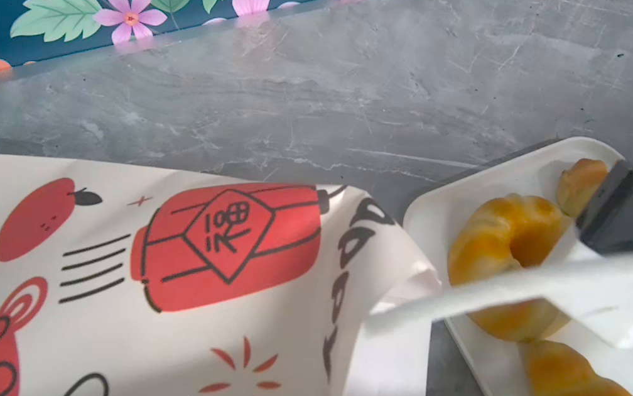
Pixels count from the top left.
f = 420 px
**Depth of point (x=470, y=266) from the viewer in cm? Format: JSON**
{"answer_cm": 27.2}

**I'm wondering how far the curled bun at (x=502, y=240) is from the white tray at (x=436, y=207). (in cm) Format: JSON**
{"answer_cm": 6.9}

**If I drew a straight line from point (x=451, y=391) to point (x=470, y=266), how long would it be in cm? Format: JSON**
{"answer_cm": 7.5}

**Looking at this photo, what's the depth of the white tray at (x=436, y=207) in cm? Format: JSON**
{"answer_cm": 33.1}

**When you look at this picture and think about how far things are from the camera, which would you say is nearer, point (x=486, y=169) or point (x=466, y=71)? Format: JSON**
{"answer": "point (x=486, y=169)"}

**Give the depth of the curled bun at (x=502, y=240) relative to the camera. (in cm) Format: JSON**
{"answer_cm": 26.9}

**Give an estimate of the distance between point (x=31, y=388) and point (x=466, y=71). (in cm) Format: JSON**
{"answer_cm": 41.3}

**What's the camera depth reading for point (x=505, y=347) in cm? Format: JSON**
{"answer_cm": 27.8}

